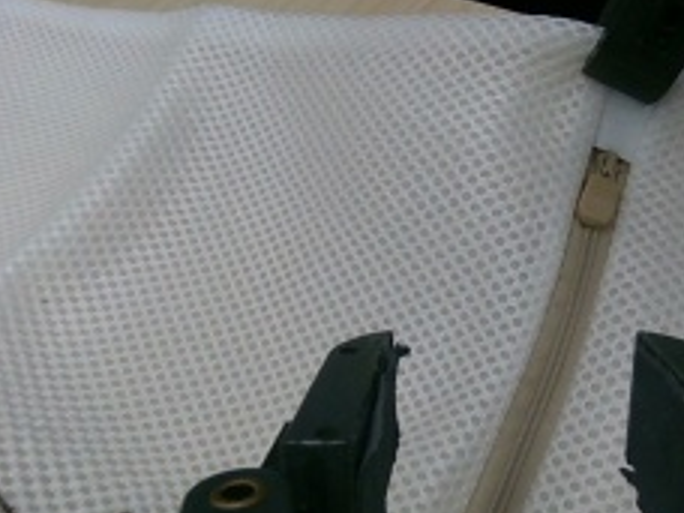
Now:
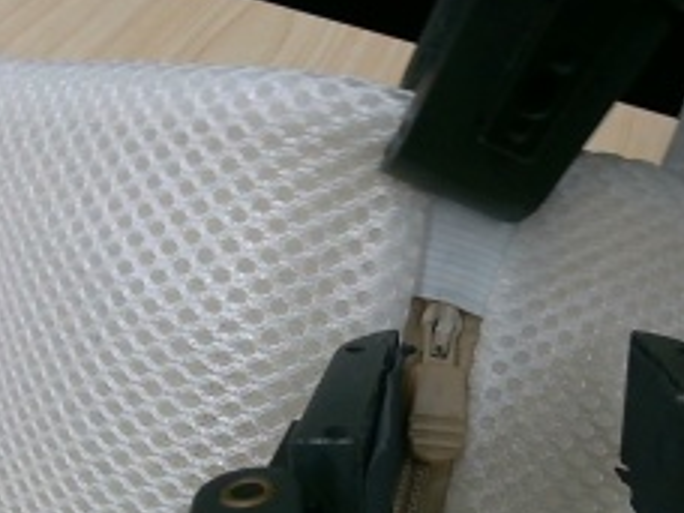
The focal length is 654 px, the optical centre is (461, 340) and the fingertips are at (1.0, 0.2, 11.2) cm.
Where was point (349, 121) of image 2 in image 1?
[569, 41]
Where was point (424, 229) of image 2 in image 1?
[599, 105]
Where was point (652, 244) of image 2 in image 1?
out of view
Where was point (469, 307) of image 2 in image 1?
[624, 155]
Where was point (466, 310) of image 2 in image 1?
[622, 158]
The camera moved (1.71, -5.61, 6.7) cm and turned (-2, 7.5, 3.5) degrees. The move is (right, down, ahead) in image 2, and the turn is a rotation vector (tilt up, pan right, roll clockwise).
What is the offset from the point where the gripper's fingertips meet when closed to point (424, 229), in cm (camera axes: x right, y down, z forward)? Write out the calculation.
Same point in image 1: (599, 105)
Lens distortion: small
Corrected for the turn = (599, 105) rotated by (2, -7.5, -3.5) degrees = (498, 78)
Disparity in y = 78 - 229 = -151 px
Pixels from centre = 78 - 340 = -262 px
Depth = (focal length × move down - pixels from centre × move ahead) / disparity = (654 × (-5.61) - (-262) × 6.7) / (-151) = (-3668.94 - (-1755.4)) / (-151) = -1913.54 / (-151) = 12.7 cm
Right of the camera = (x - centre x) × depth / focal length = (424 - 461) × 12.7 / 654 = -0.7 cm
Down from the camera = (y - centre y) × depth / focal length = (229 - 340) × 12.7 / 654 = -2.2 cm
Offset = (right, down, depth) - fingertips = (-0.7, -2.2, 12.7) - (1.0, 0.2, 11.2) = (-1.7, -2.4, 1.5) cm
Is that point where the fingertips would close? no
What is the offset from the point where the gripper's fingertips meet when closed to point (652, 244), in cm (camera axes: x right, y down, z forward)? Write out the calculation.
Same point in image 1: out of view, so can't triangulate
Depth by eye ≈ 12.7 cm
Right of the camera = (x - centre x) × depth / focal length = (652 - 461) × 12.7 / 654 = 3.7 cm
Down from the camera = (y - centre y) × depth / focal length = (244 - 340) × 12.7 / 654 = -1.9 cm
Offset = (right, down, depth) - fingertips = (3.7, -1.9, 12.7) - (1.0, 0.2, 11.2) = (2.7, -2.1, 1.5) cm
Is that point where the fingertips would close? no
